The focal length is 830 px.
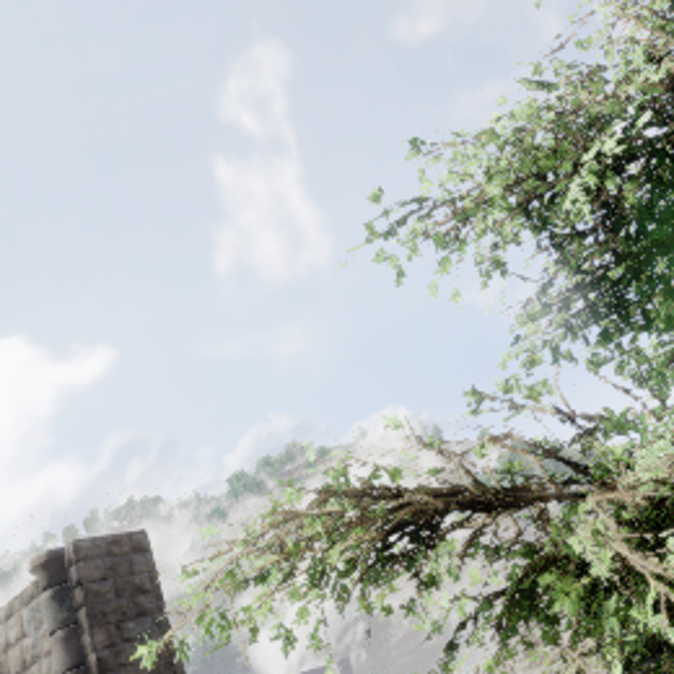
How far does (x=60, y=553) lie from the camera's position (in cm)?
1310

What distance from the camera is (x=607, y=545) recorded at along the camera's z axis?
2369 mm

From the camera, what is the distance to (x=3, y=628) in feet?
49.6

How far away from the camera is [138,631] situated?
42.5 feet

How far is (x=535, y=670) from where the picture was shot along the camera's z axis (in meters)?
22.7

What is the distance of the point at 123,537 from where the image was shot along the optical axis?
44.5 ft

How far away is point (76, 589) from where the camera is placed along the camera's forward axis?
12.8 m

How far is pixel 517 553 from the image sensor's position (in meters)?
3.67

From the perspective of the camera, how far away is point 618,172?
13.2 feet
